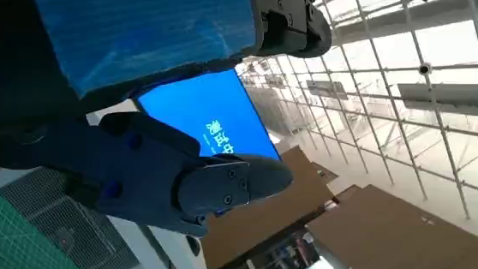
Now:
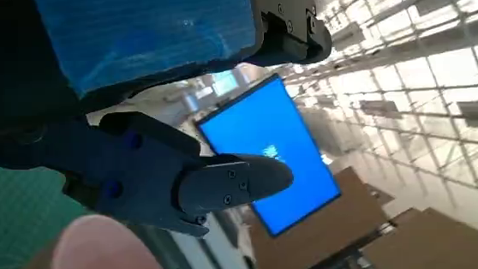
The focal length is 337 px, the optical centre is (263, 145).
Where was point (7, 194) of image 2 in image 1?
out of view
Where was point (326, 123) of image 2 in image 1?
[275, 103]
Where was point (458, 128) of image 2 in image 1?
[398, 109]
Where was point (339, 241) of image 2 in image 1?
[286, 218]
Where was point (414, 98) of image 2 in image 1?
[358, 79]
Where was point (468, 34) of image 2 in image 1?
[409, 19]
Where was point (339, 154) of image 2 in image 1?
[287, 134]
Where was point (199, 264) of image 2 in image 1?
[138, 246]
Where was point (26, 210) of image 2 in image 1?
out of view
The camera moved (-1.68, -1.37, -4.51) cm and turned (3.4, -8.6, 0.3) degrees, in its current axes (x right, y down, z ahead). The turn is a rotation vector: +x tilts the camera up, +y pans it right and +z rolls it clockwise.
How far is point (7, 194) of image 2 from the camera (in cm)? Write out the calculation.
In image 1: out of view, so can't triangulate
Estimated depth ≈ 33.9 cm
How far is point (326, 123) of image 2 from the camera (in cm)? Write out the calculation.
In image 1: (275, 103)
Lens distortion: small
With the camera's turn undone = (275, 103) rotated by (-3.4, 8.6, -0.3) degrees = (326, 122)
Parallax in y = 122 - 123 = -1 px, too small to triangulate
Estimated depth ≈ 586.8 cm
